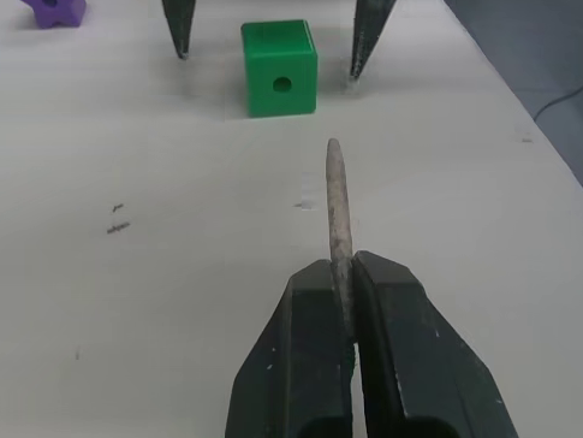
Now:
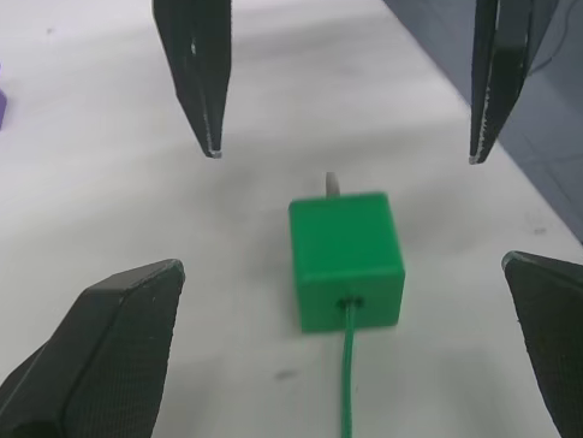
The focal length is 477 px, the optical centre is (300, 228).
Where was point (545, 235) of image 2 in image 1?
[530, 143]
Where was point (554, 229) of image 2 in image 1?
[538, 140]
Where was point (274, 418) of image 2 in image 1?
[292, 226]
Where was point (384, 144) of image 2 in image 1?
[406, 69]
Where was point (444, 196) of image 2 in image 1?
[450, 108]
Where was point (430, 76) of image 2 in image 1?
[454, 29]
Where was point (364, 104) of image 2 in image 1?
[394, 41]
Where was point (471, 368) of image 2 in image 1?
[453, 213]
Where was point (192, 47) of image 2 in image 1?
moved
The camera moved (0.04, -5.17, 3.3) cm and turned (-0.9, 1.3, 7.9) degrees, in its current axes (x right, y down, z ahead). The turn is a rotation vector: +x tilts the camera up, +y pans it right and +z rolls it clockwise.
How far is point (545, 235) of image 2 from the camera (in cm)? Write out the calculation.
Match in image 1: (530, 143)
Lens distortion: small
With the camera's turn undone = (530, 143) rotated by (0.9, -1.3, -7.9) degrees = (503, 106)
Disparity in y = 106 - 235 = -129 px
Pixels from centre = 106 - 228 = -122 px
Depth = (focal length · move down - pixels from centre · move ahead) / disparity = (477 · (-5.17) - (-122) · 3.3) / (-129) = (-2466.09 - (-402.6)) / (-129) = -2063.49 / (-129) = 16.0 cm
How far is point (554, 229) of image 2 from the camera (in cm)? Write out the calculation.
Match in image 1: (538, 140)
Lens distortion: small
With the camera's turn undone = (538, 140) rotated by (0.9, -1.3, -7.9) degrees = (511, 102)
Disparity in y = 102 - 229 = -127 px
Pixels from centre = 102 - 228 = -126 px
Depth = (focal length · move down - pixels from centre · move ahead) / disparity = (477 · (-5.17) - (-126) · 3.3) / (-127) = (-2466.09 - (-415.8)) / (-127) = -2050.29 / (-127) = 16.1 cm
